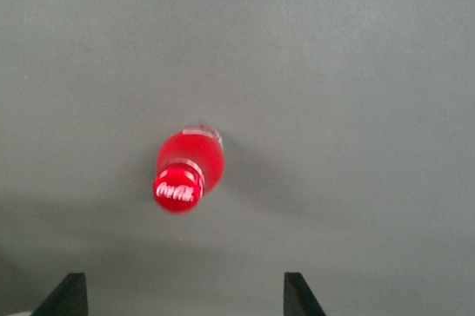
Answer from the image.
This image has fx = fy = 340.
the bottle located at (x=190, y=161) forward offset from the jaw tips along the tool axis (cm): 4.2
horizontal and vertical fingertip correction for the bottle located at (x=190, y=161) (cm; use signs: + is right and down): 0.3, -5.0
